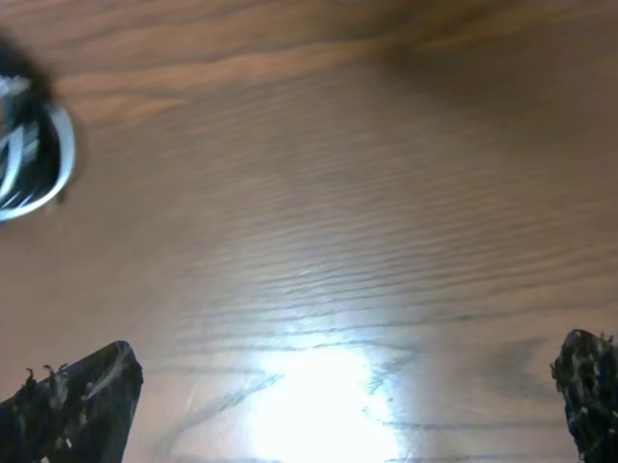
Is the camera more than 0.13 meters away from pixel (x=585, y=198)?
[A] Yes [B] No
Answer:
[A] Yes
